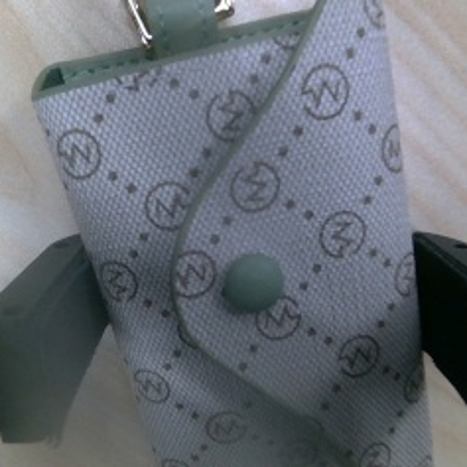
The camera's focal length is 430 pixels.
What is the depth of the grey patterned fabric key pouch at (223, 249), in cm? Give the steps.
Actual size ≈ 5.0 cm
Opposite edges: (94, 266), (409, 226)
Apparent size = √((409 - 94)² + (266 - 226)²) = 318 px
Depth = focal length · actual size / apparent size = 430 · 5.0 / 318 = 6.8 cm
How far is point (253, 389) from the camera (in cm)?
7.2
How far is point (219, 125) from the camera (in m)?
0.069
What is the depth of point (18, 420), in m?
0.064
